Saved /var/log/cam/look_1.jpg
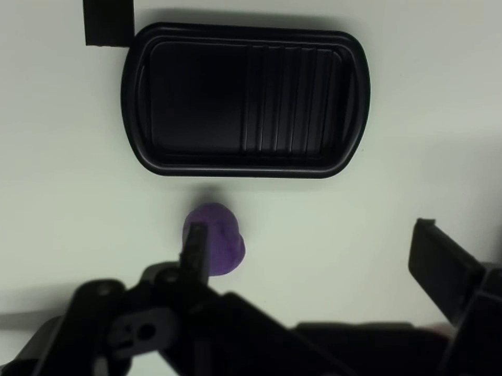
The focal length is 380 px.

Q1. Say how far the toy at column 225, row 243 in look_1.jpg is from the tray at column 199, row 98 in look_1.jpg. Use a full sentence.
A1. The direct distance between the toy at column 225, row 243 in look_1.jpg and the tray at column 199, row 98 in look_1.jpg works out to 157 millimeters.

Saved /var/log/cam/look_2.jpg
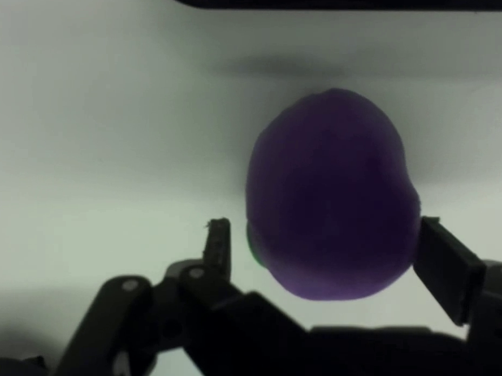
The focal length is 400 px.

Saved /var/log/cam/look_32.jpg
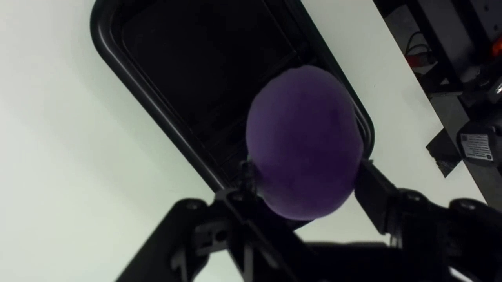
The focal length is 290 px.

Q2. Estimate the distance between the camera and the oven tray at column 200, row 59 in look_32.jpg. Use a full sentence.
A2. The oven tray at column 200, row 59 in look_32.jpg sits 242 millimeters from the camera.

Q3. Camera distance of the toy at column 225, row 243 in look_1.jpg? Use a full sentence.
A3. The z-distance from the camera to the toy at column 225, row 243 in look_1.jpg is 399 millimeters.

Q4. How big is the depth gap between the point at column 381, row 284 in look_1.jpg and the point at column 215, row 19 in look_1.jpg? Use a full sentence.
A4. Measured from the camera, the point at column 381, row 284 in look_1.jpg sits behind the point at column 215, row 19 in look_1.jpg by 126 millimeters.

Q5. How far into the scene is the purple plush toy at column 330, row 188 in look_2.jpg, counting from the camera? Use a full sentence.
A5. In camera coordinates, the purple plush toy at column 330, row 188 in look_2.jpg has a depth of 126 millimeters.

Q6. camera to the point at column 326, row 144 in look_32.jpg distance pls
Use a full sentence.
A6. By my estimate, the point at column 326, row 144 in look_32.jpg is 149 millimeters from the camera.

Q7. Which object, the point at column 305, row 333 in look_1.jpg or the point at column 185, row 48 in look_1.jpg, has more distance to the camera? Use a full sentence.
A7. Of the pair the point at column 305, row 333 in look_1.jpg and the point at column 185, row 48 in look_1.jpg, the one farther out is the point at column 185, row 48 in look_1.jpg.

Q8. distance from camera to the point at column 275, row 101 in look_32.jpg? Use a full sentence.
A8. Along the camera's viewing axis, the point at column 275, row 101 in look_32.jpg is 157 millimeters out.

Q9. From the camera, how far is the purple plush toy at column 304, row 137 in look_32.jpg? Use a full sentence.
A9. The image puts the purple plush toy at column 304, row 137 in look_32.jpg at a depth of 150 millimeters.

